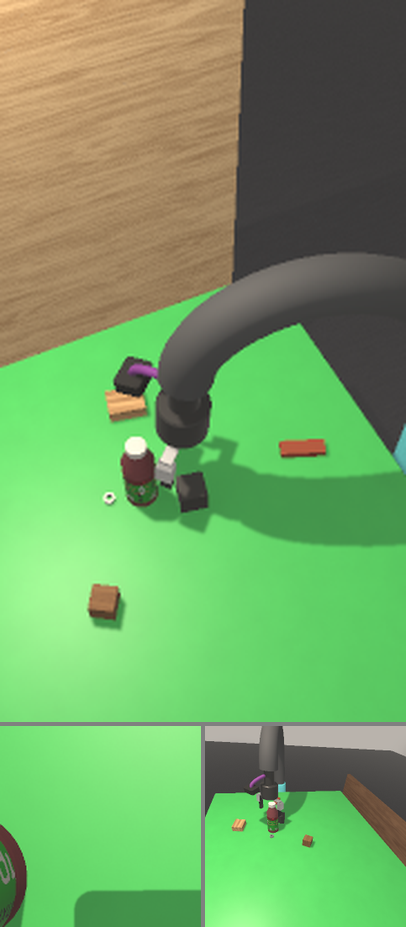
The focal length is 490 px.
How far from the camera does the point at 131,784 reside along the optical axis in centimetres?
18.1

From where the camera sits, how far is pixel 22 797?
18.7 centimetres

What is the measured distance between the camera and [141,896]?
0.603 ft

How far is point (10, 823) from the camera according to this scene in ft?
0.617

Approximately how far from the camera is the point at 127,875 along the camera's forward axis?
18.4cm

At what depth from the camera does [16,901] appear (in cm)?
17.9
